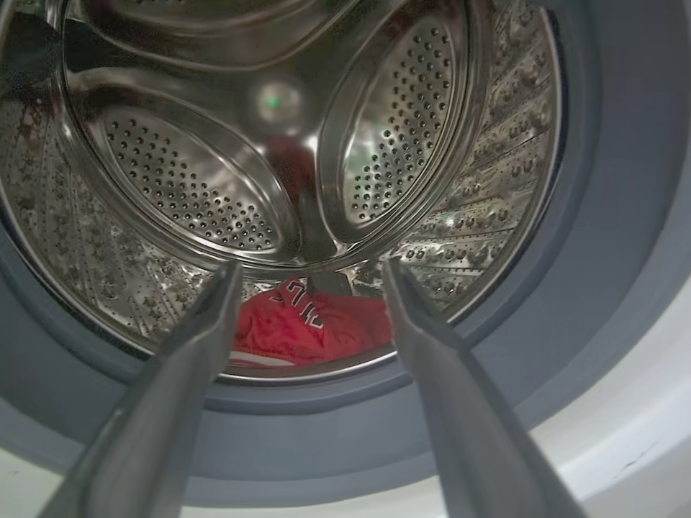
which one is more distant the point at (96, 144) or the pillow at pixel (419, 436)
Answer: Not in the image
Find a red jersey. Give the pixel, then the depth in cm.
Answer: (306, 326), 36.0 cm
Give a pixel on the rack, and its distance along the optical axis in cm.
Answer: Not in this picture
